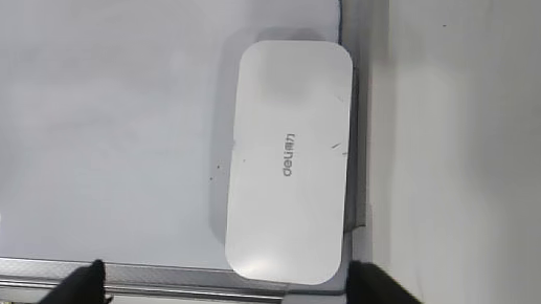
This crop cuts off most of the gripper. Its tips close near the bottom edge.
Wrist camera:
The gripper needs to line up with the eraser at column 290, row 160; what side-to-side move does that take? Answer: 3.8 cm right
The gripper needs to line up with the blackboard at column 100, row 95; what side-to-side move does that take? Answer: 7.1 cm left
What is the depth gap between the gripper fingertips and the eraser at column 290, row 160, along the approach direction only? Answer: approximately 14.8 cm
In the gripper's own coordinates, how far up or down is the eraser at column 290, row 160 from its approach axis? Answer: 2.3 cm down
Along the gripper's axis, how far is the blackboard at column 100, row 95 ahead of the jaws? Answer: approximately 21.4 cm
